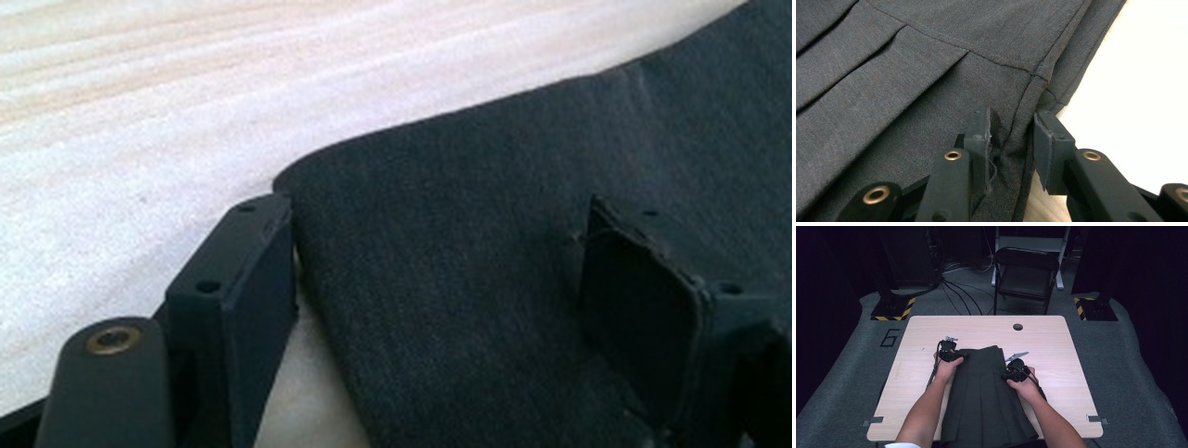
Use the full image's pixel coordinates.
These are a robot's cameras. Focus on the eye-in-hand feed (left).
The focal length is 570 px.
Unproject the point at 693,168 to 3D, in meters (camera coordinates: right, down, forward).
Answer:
(0.076, -0.014, 0.144)

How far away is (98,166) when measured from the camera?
112mm

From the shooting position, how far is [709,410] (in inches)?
2.92

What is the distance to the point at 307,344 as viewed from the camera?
0.090 metres

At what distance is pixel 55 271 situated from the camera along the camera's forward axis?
0.103 meters

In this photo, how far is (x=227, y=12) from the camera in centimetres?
13.4

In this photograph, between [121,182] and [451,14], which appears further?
[451,14]

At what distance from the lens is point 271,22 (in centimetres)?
13.5

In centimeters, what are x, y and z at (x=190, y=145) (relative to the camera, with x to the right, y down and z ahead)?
(-4.3, -1.6, 11.8)

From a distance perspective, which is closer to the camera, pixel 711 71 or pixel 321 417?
pixel 321 417

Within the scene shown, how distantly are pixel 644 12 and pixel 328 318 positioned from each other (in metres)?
0.134

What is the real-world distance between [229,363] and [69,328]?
0.047 m

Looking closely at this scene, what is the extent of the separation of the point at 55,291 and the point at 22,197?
0.068 feet

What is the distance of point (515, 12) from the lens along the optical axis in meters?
0.153

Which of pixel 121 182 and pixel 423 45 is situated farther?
pixel 423 45

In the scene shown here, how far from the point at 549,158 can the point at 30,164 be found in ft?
0.356

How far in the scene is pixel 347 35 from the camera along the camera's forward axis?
0.453 feet
